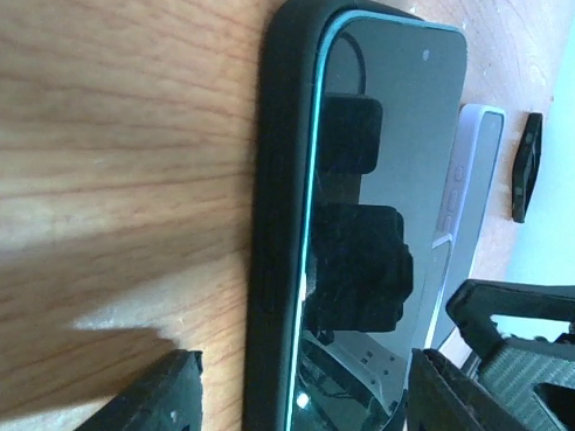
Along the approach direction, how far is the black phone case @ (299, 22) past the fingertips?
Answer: 2.3 centimetres
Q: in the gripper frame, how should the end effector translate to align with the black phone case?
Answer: 0.1 centimetres left; 6.7 centimetres up
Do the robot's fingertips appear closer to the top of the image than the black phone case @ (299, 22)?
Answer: no
